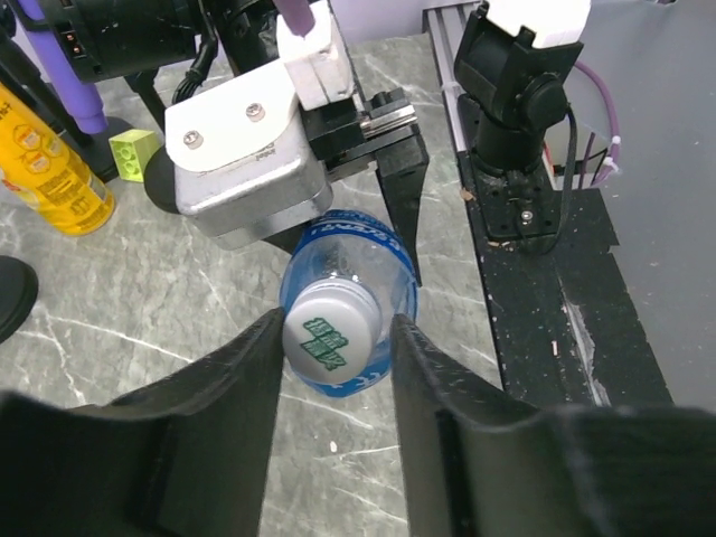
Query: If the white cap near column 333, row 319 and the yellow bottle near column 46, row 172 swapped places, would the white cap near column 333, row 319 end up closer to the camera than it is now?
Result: No.
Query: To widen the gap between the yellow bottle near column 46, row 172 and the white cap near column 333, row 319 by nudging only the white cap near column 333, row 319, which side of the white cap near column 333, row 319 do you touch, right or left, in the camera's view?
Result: Left.
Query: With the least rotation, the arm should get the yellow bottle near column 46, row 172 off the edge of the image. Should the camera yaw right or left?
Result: Right.
